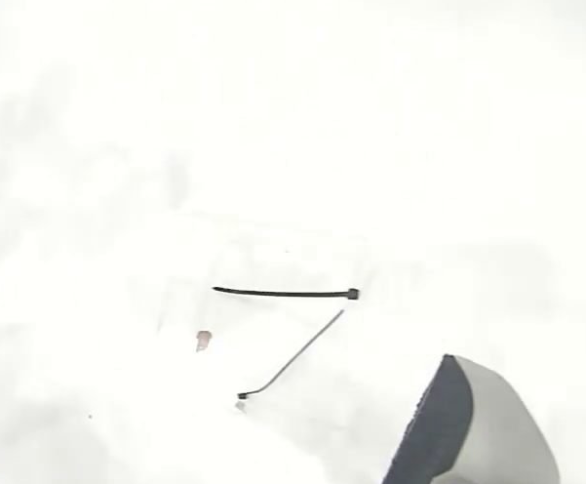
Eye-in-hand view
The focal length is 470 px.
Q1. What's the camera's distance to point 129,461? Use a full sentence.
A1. The depth of point 129,461 is 26.9 cm.

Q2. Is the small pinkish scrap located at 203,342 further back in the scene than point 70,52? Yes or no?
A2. no

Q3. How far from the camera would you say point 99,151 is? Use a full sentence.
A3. Seen from the camera, point 99,151 lies at a depth of 32.9 cm.

